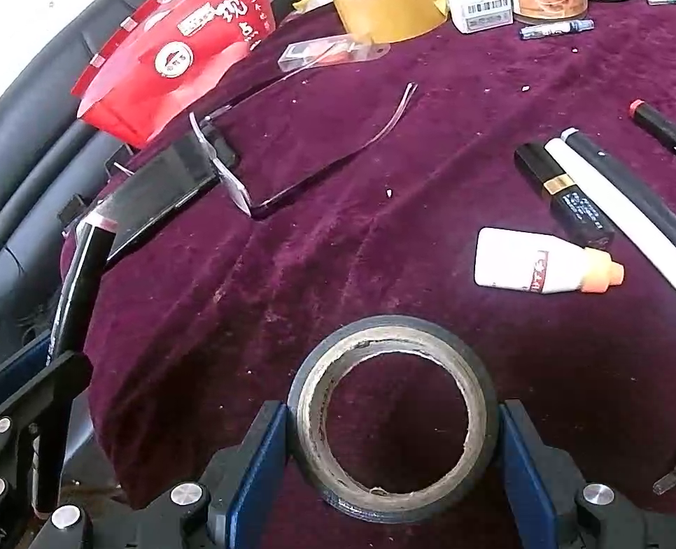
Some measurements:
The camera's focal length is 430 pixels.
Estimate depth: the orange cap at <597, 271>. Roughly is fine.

About 16 centimetres from the camera.

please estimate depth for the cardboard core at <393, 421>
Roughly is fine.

Maybe 18 centimetres.

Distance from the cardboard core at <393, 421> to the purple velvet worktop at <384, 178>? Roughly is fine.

I get 15 centimetres.

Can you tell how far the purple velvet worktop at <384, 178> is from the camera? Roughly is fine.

26 centimetres from the camera.

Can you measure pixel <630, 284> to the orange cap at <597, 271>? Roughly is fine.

About 3 centimetres, straight-line.

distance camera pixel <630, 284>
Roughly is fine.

That's 17 centimetres.

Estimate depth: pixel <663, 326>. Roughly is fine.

Close to 16 centimetres.

